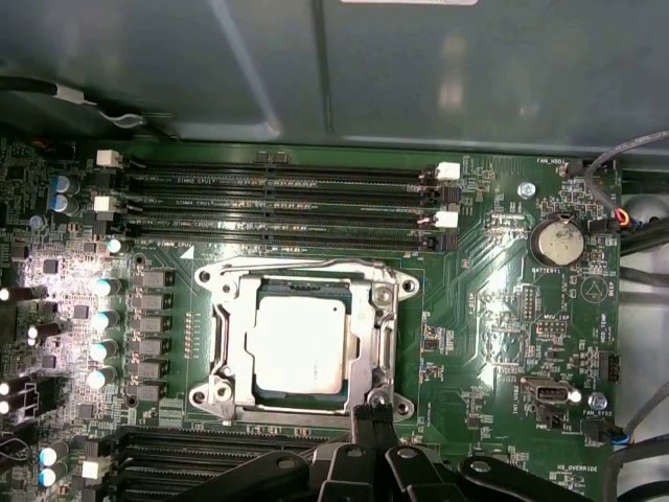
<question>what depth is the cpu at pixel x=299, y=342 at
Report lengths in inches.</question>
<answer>7.2 in.</answer>
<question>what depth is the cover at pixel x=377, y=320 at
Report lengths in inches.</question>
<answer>7.2 in.</answer>
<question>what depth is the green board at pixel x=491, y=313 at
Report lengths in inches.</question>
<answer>7.4 in.</answer>
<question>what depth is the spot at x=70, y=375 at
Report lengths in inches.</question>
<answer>7.6 in.</answer>
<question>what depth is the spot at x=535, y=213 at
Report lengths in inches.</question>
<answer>7.5 in.</answer>
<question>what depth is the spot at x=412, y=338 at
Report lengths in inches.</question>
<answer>7.5 in.</answer>
